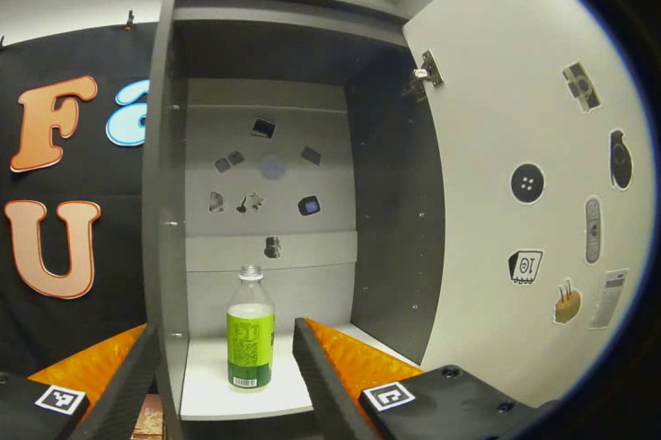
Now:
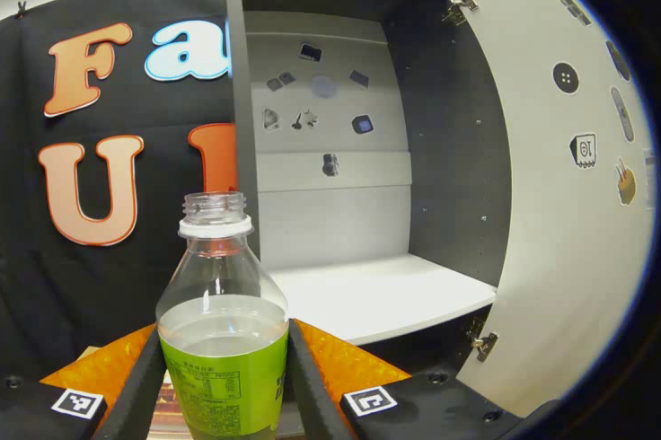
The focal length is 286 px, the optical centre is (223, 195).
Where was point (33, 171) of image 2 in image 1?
[0, 221]
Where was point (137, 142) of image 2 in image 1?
[94, 209]
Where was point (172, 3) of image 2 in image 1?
[140, 56]
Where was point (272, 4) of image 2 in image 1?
[229, 70]
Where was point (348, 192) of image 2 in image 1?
[289, 272]
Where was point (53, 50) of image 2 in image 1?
[22, 99]
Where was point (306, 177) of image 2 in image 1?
[247, 259]
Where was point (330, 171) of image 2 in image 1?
[271, 253]
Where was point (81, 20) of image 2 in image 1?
[51, 67]
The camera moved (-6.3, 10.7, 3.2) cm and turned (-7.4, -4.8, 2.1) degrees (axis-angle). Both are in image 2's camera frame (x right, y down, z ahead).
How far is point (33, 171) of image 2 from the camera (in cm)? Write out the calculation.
In image 1: (0, 221)
Lens distortion: too large to triangulate
Depth ≈ 74.2 cm
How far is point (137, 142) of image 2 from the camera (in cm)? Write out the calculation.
In image 1: (94, 209)
Lens distortion: too large to triangulate
Depth ≈ 74.4 cm
